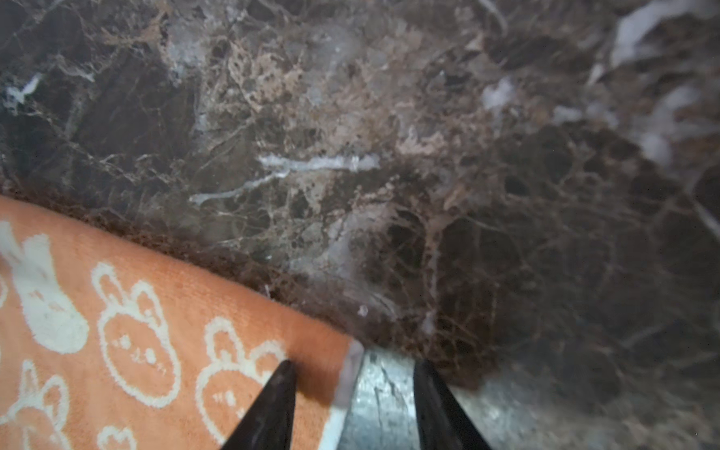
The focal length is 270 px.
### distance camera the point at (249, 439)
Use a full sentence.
Measured from the camera, the point at (249, 439) is 0.063 meters away.

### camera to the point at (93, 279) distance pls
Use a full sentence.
The camera sees the point at (93, 279) at a depth of 0.122 meters.

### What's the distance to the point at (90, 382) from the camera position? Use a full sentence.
The point at (90, 382) has a depth from the camera of 0.133 meters.

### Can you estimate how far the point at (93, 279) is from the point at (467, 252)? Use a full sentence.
The segment joining the point at (467, 252) and the point at (93, 279) has a length of 0.161 meters.

